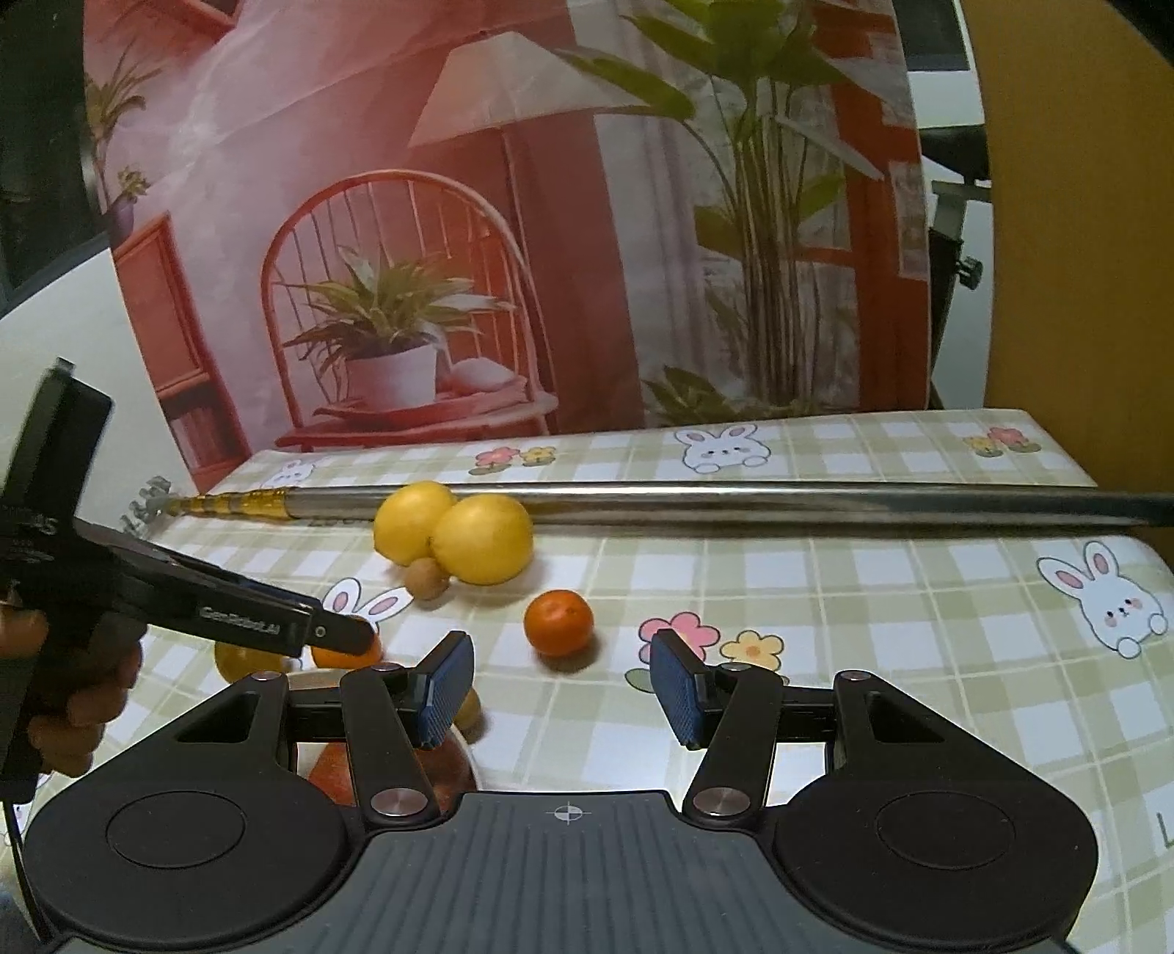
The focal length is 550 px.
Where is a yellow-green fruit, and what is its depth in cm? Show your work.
Pixel: (405, 521)
Edge pixels: (389, 559), (429, 481)
Apparent span = √((429 - 389)² + (559 - 481)²) = 88 px
Real span ≈ 5.8 cm
Depth = focal length · real span / apparent span = 550 · 5.8 / 88 = 36.2 cm
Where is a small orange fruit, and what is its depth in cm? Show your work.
Pixel: (560, 621)
Edge pixels: (526, 636), (590, 610)
Apparent span = √((590 - 526)² + (636 - 610)²) = 69 px
Real span ≈ 3.5 cm
Depth = focal length · real span / apparent span = 550 · 3.5 / 69 = 27.9 cm
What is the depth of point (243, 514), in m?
0.497
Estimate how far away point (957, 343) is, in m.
0.754
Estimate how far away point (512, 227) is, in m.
0.589
